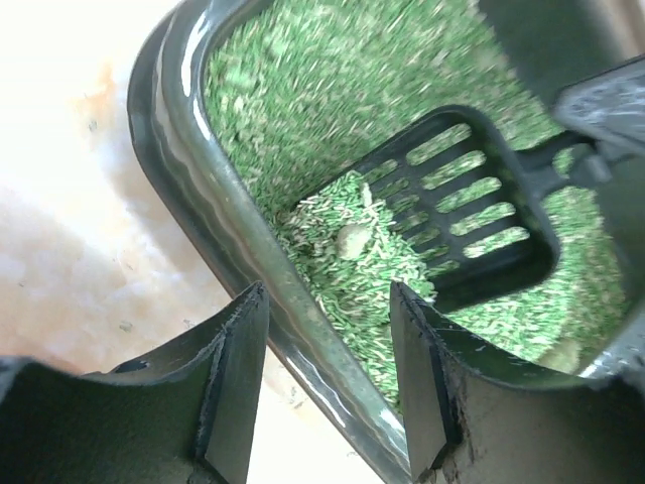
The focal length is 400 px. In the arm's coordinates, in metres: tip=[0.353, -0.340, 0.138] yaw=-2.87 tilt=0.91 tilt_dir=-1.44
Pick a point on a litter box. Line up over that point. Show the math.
Litter box: at (184, 161)
Going straight down, the gripper lands at: (306, 279)
Offset right in the image ≈ -0.057 m
Offset up in the image ≈ 0.053 m
Image right, in the arm's axes = (cos(yaw), sin(yaw)) = (cos(-2.87), sin(-2.87)) = (-0.963, -0.268)
Image up, in the arm's axes = (-sin(yaw), cos(yaw)) = (0.268, -0.963)
Move = offset right × image right + offset up × image up = -0.057 × (-0.963, -0.268) + 0.053 × (0.268, -0.963) = (0.069, -0.036) m
Goal = tip + move = (0.353, -0.340) + (0.069, -0.036) = (0.422, -0.376) m
Distance to move = √(0.069² + (-0.036)²) = 0.078 m
Lined up to begin with (within 0.02 m)? 0.078 ≥ 0.02, so no
